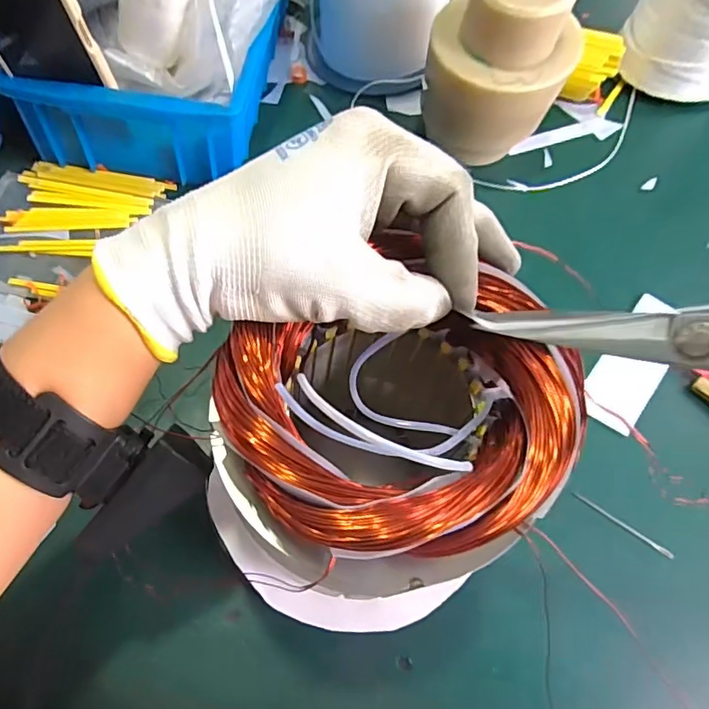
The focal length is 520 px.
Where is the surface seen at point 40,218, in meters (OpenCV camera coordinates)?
(-0.287, -0.120, 0.453)

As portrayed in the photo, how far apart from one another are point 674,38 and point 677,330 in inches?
18.22

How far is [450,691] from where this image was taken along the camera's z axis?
0.327 metres

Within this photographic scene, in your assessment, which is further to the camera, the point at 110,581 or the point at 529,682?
the point at 529,682

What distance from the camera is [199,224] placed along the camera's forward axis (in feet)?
0.631

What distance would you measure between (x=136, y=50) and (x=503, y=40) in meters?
0.282

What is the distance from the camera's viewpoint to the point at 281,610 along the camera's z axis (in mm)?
315

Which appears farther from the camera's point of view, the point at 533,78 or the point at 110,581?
the point at 533,78

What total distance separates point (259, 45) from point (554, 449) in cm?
40.8

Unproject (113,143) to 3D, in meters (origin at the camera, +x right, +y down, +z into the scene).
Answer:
(-0.213, -0.178, 0.456)

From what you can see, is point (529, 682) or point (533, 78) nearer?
point (529, 682)

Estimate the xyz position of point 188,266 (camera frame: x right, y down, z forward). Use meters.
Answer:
(-0.063, -0.031, 0.192)

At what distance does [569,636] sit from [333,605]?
0.155 metres

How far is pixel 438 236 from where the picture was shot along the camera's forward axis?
0.706ft

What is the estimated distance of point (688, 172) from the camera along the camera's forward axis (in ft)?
1.833

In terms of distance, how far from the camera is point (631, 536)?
389 millimetres

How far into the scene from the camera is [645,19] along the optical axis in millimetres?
575

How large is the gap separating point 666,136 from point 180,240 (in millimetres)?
533

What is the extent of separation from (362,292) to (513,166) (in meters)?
0.396

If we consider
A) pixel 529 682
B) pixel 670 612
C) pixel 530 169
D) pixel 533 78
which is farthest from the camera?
pixel 530 169

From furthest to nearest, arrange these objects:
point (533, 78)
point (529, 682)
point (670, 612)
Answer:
1. point (533, 78)
2. point (670, 612)
3. point (529, 682)

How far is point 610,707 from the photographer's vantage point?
333 millimetres

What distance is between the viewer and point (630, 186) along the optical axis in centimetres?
54.7
